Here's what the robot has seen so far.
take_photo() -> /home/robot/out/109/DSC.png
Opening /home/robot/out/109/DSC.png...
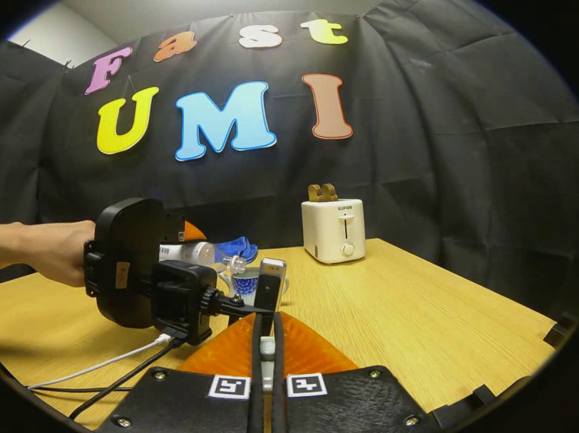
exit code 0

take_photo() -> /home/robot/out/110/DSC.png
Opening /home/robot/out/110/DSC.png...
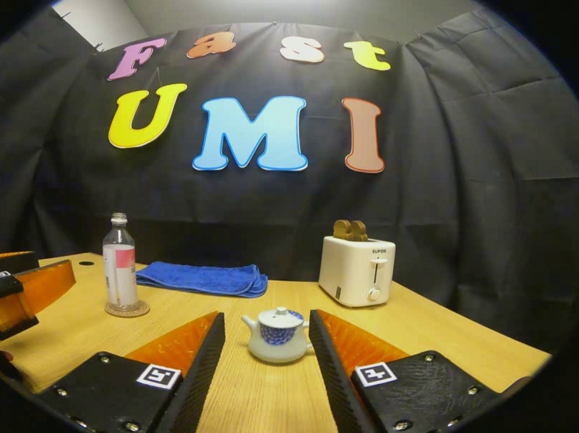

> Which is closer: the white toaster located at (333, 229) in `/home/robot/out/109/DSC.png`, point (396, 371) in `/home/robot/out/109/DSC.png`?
point (396, 371) in `/home/robot/out/109/DSC.png`
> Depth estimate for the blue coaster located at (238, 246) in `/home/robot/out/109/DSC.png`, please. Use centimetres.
69.3
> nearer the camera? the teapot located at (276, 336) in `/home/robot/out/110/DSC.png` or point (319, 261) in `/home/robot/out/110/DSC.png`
teapot located at (276, 336) in `/home/robot/out/110/DSC.png`
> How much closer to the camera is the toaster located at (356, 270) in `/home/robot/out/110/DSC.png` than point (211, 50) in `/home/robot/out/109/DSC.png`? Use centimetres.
25.1
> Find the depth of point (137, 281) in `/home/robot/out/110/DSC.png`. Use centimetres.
45.9
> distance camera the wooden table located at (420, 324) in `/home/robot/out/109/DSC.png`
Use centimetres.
21.8
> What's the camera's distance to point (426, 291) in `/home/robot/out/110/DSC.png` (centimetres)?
64.1
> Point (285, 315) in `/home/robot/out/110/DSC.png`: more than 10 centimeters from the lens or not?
yes
